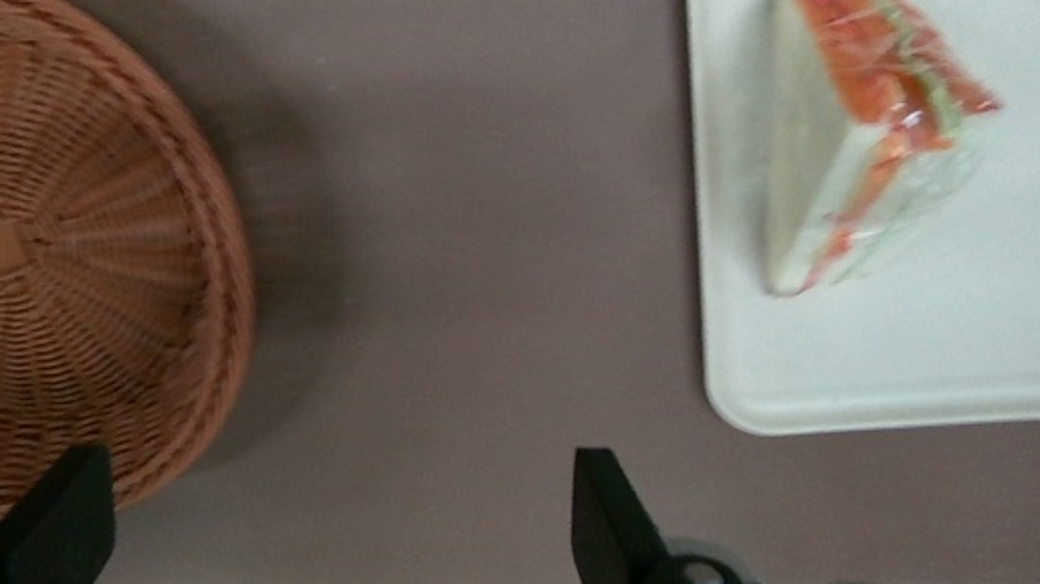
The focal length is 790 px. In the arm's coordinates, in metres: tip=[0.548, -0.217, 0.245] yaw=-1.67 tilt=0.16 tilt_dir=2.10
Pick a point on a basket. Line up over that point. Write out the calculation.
Basket: at (5, 279)
Where the gripper would land: (443, 183)
Offset right in the picture: about -0.238 m
Offset up in the picture: about -0.054 m
Picture right, in the arm's axes = (cos(yaw), sin(yaw)) = (cos(-1.67), sin(-1.67)) = (-0.099, -0.995)
Picture up, in the arm's axes = (-sin(yaw), cos(yaw)) = (0.995, -0.099)
Move = offset right * picture right + offset up * picture up = -0.238 * (-0.099, -0.995) + (-0.054) * (0.995, -0.099) = (-0.030, 0.242) m
New position = tip + move = (0.548, -0.217) + (-0.030, 0.242) = (0.518, 0.025) m
Distance to move = sqrt((-0.030)^2 + 0.242^2) = 0.244 m
Lined up before moving (within 0.02 m)? 0.244 >= 0.02, so no
